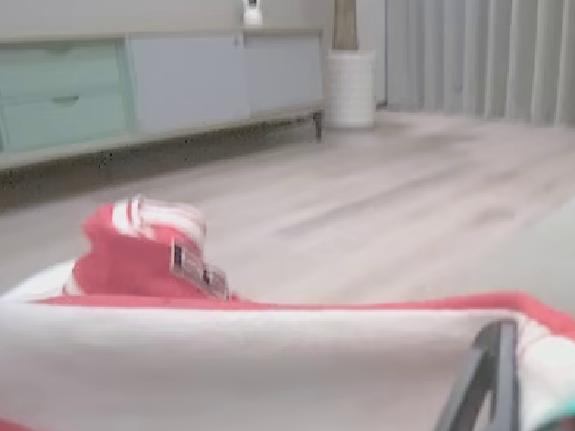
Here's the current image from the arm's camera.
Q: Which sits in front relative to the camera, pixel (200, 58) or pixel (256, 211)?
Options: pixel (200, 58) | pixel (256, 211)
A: pixel (256, 211)
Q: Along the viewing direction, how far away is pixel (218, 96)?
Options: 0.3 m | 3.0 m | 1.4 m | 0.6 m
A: 3.0 m
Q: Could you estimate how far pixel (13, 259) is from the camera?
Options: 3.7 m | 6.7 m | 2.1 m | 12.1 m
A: 2.1 m
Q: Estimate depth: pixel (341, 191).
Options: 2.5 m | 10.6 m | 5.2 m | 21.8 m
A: 2.5 m
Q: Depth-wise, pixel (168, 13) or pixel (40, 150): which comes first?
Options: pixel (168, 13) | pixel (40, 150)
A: pixel (40, 150)
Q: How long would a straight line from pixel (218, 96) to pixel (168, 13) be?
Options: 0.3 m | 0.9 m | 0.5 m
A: 0.5 m
